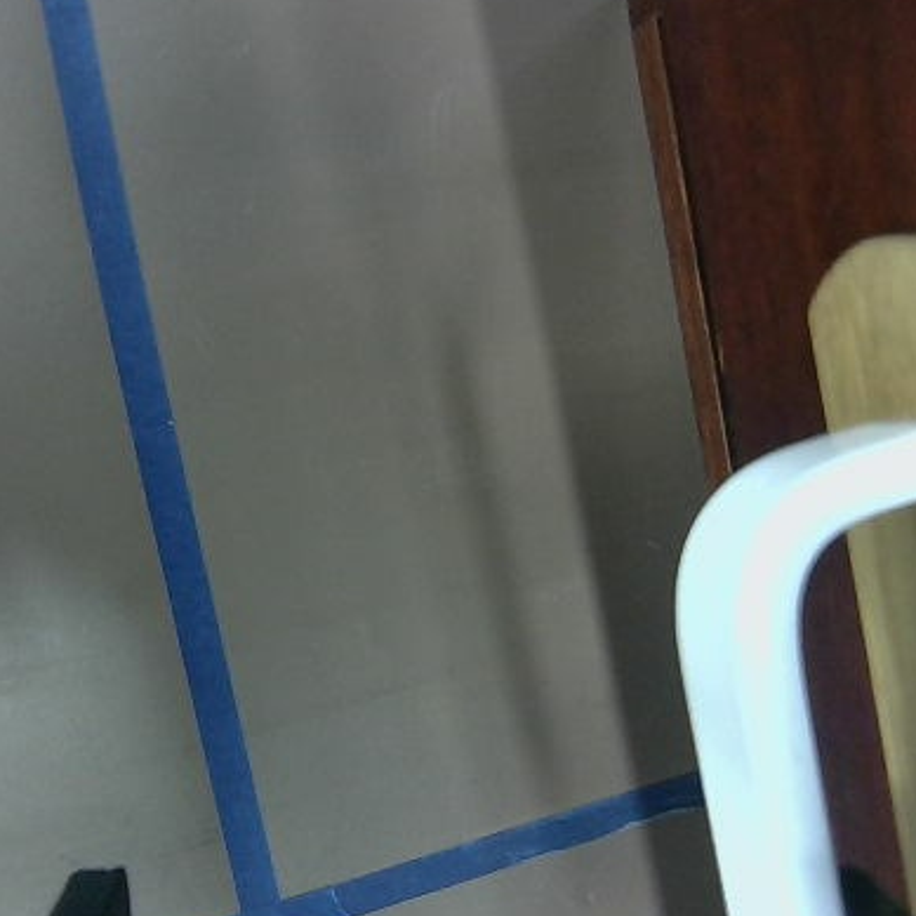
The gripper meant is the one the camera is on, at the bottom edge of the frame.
### How far are the fingers' ends from the white curved handle? No need to be exact.
~71 millimeters.

